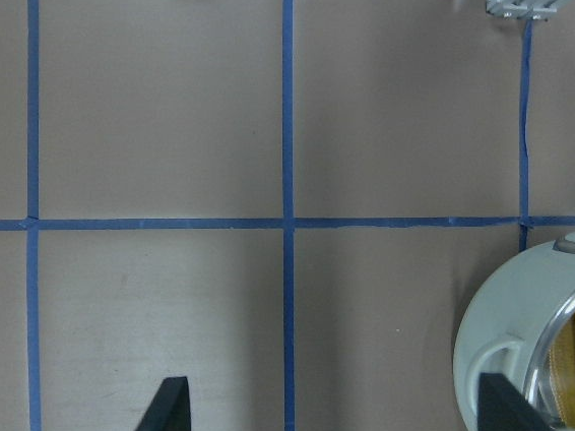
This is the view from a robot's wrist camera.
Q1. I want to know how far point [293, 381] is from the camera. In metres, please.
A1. 0.461 metres.

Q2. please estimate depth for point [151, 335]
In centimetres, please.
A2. 45.0 centimetres.

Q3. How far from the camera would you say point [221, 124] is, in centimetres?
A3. 45.7 centimetres.

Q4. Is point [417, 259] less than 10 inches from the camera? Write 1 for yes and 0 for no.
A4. 0

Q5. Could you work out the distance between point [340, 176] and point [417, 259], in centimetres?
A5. 11.4 centimetres.

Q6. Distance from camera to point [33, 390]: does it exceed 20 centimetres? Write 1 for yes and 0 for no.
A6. 1

